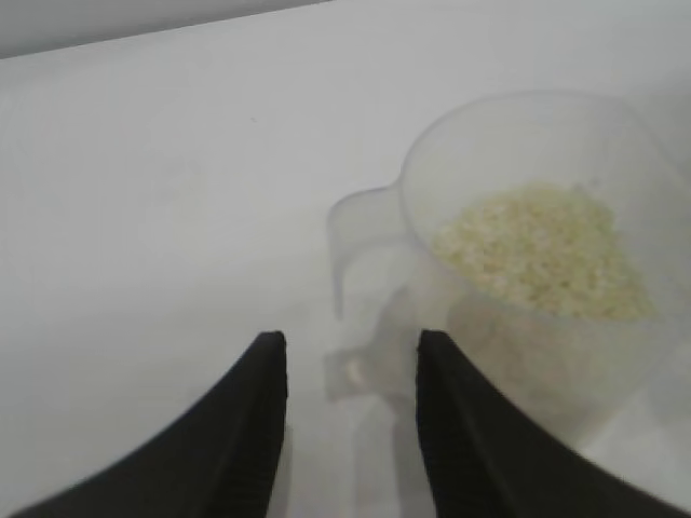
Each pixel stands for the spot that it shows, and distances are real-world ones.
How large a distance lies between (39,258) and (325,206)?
12.6 centimetres

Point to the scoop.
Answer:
[518, 141]

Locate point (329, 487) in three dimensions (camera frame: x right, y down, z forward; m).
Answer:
(-0.007, 0.072, 0.167)

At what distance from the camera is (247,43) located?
1.115ft

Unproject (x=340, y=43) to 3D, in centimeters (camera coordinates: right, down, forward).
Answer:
(-0.7, -11.9, 33.1)

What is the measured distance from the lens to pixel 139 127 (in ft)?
0.97

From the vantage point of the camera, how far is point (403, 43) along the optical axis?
0.32m

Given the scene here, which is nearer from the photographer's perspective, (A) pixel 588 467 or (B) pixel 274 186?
(A) pixel 588 467

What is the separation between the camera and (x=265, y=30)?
34.8cm

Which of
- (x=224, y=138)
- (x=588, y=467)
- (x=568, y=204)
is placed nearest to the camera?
(x=588, y=467)

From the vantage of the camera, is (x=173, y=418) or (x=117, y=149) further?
(x=117, y=149)

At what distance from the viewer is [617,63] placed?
0.956 feet

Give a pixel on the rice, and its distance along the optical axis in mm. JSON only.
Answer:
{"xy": [545, 254], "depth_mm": 151}

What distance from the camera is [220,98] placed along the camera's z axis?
305 millimetres

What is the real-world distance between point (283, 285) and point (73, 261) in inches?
3.71

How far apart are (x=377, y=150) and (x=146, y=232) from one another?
0.11 meters

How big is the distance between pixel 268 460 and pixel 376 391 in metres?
0.09

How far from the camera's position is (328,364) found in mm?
193

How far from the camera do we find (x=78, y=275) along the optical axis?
23.3 centimetres
